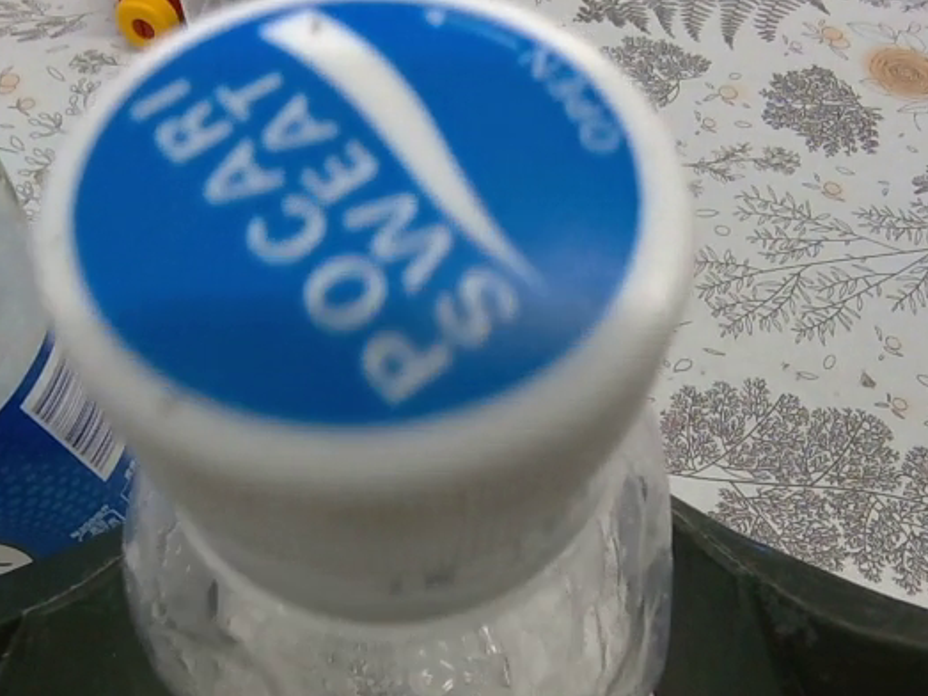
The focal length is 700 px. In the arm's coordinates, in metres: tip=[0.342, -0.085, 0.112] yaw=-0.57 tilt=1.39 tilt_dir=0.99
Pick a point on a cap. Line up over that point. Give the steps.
Cap: at (368, 268)
Where the gripper would land: (432, 492)
Error right in the picture ~ -0.009 m
Error up in the picture ~ -0.018 m (as if seen from straight overhead; perspective puts the point's pixel above the landing spot)
Picture right, in the arm's axes = (cos(yaw), sin(yaw)) = (cos(-0.57), sin(-0.57)) = (0.842, -0.540)
Picture up, in the arm's axes = (-sin(yaw), cos(yaw)) = (0.540, 0.842)
Move = error right * picture right + error up * picture up = -0.009 * (0.842, -0.540) + (-0.018) * (0.540, 0.842) = (-0.017, -0.010) m
Target = tip + move = (0.342, -0.085) + (-0.017, -0.010) = (0.325, -0.095) m
Distance to move = sqrt((-0.017)**2 + (-0.010)**2) = 0.01972 m
Lined up already (within 0.02 m)? 0.01972 < 0.02, so yes
